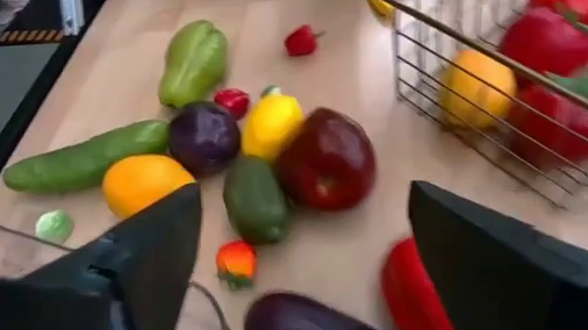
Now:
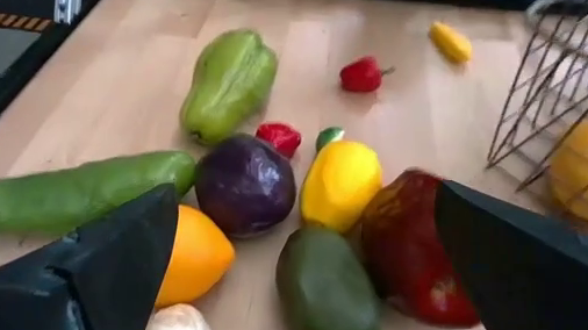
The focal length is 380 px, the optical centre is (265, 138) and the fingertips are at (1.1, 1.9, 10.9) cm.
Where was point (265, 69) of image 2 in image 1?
[215, 49]
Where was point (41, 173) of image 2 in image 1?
[65, 147]
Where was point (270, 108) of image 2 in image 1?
[230, 78]
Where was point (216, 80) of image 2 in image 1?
[178, 64]
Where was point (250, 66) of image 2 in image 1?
[203, 49]
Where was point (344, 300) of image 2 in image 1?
[261, 201]
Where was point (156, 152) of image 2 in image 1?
[140, 122]
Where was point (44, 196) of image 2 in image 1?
[69, 162]
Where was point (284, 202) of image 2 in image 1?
[230, 145]
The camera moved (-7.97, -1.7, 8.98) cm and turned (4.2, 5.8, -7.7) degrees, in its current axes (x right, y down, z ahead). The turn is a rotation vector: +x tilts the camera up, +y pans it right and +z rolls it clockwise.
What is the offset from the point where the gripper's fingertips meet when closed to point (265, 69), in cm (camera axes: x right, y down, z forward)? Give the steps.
In image 1: (215, 49)
Lens distortion: small
Without the rotation = (215, 49) rotated by (-4.2, -5.8, 7.7) degrees = (187, 68)
Shift in x = 187 - 265 = -78 px
Pixels from centre = 187 - 265 = -78 px
Depth = (focal length · move right - pixels from centre · move ahead) / shift = (380 · (-7.97) - (-78) · 8.98) / (-78) = (-3028.6 - (-700.44)) / (-78) = -2328.16 / (-78) = 29.8 cm
Right of the camera = (x - centre x) · depth / focal length = (265 - 265) · 29.8 / 380 = 0.0 cm
Down from the camera = (y - centre y) · depth / focal length = (69 - 138) · 29.8 / 380 = -5.4 cm
From the fingertips = (right, down, depth) - fingertips = (0.0, -5.4, 29.8) - (1.1, 1.9, 10.9) = (-1.1, -7.3, 18.9) cm
Would the fingertips close on that exact spot? no
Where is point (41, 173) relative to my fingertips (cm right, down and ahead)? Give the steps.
In image 1: (65, 147)
Lens distortion: small
Without the rotation = (65, 147) rotated by (-4.2, -5.8, 7.7) degrees = (11, 145)
Shift in x = 11 - 41 = -30 px
Pixels from centre = 11 - 265 = -254 px
Depth = (focal length · move right - pixels from centre · move ahead) / shift = (380 · (-7.97) - (-254) · 8.98) / (-30) = (-3028.6 - (-2280.92)) / (-30) = -747.68 / (-30) = 24.9 cm
Right of the camera ≈ -14.8 cm
Down from the camera ≈ 2.3 cm
From the fingertips = (right, down, depth) - fingertips = (-14.8, 2.3, 24.9) - (1.1, 1.9, 10.9) = (-15.9, 0.4, 14.0) cm
Would the fingertips close on that exact spot? no
